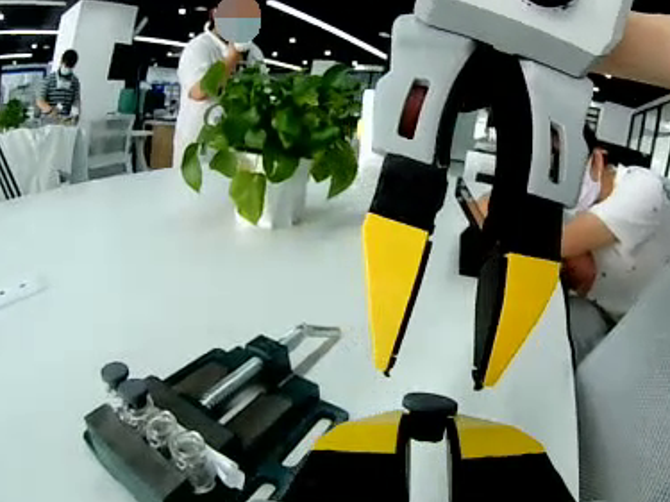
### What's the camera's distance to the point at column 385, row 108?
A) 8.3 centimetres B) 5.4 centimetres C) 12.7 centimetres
C

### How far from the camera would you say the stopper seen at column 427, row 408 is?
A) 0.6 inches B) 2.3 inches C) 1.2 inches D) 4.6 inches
D

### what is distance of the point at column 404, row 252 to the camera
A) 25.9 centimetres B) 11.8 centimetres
B

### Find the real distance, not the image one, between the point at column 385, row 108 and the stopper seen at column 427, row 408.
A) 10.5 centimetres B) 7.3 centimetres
A

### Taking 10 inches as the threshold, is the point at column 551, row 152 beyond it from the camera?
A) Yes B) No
B

